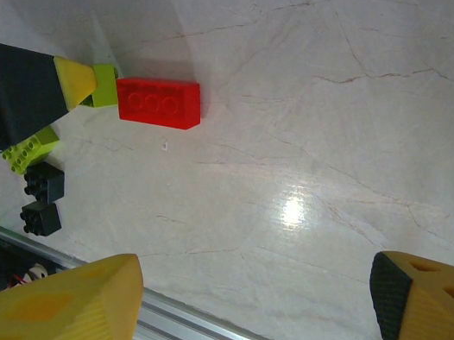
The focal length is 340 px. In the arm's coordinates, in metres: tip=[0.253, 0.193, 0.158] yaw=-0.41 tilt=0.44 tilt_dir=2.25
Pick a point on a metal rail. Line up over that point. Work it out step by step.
Metal rail: at (204, 328)
Where the gripper would land: (341, 142)
Offset right in the image ≈ -0.123 m
Offset up in the image ≈ -0.203 m
Image right, in the arm's axes = (cos(yaw), sin(yaw)) = (cos(-0.41), sin(-0.41)) = (0.917, -0.399)
Image up, in the arm's axes = (-sin(yaw), cos(yaw)) = (0.399, 0.917)
Move = offset right × image right + offset up × image up = -0.123 × (0.917, -0.399) + (-0.203) × (0.399, 0.917) = (-0.194, -0.137) m
Target = tip + move = (0.253, 0.193) + (-0.194, -0.137) = (0.059, 0.056) m
Distance to move = √((-0.194)² + (-0.137)²) = 0.237 m
Lined up before the move (within 0.02 m)? 0.237 ≥ 0.02, so no
